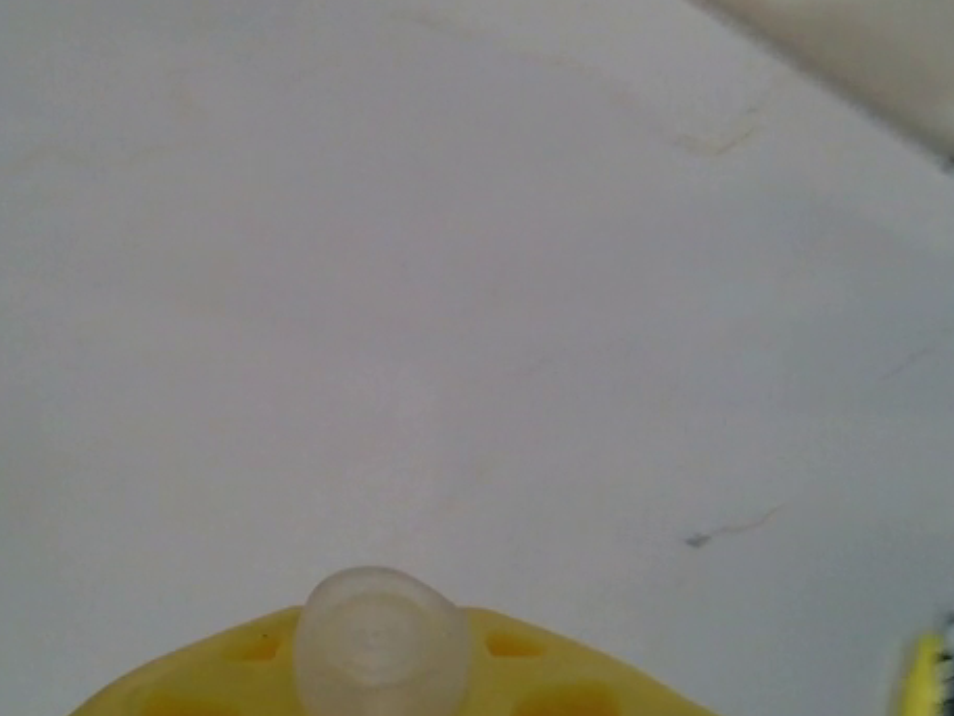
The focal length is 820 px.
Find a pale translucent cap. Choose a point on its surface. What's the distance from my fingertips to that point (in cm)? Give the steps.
Where the fingertips would meet: at (390, 655), depth ≈ 9.4 cm
Pale translucent cap: at (383, 633), depth ≈ 8.0 cm
Ahead = object depth - fingertip depth = 8.0 - 9.4 = -1.4 cm
Right of the fingertips ≈ -0.1 cm
Down from the fingertips ≈ -0.7 cm
Straight-line distance = √(ahead² + right² + down²) = √((-1.4)² + (-0.1)² + (-0.7)²) = 1.6 cm
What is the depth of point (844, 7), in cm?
38.9
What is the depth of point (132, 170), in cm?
22.9
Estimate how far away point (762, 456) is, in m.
0.375
